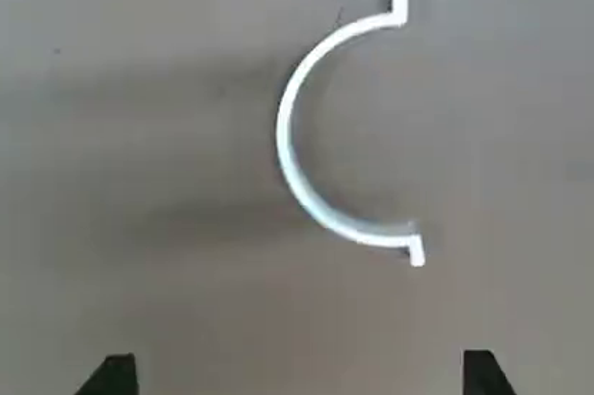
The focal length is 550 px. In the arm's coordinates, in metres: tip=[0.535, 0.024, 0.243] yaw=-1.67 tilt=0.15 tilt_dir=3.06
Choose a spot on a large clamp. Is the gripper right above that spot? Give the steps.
Large clamp: pixel (286, 134)
Going straight down, the gripper lands at: (323, 150)
Error right in the picture ≈ -0.024 m
Error up in the picture ≈ 0.014 m
Picture right, in the arm's axes = (cos(yaw), sin(yaw)) = (cos(-1.67), sin(-1.67)) = (-0.099, -0.995)
Picture up, in the arm's axes = (-sin(yaw), cos(yaw)) = (0.995, -0.099)
Move = error right × picture right + error up × picture up = -0.024 × (-0.099, -0.995) + 0.014 × (0.995, -0.099) = (0.016, 0.022) m
Target = tip + move = (0.535, 0.024) + (0.016, 0.022) = (0.551, 0.046) m
Distance to move = √(0.016² + 0.022²) = 0.027 m
Lined up (within 0.02 m)? 0.027 ≥ 0.02, so no
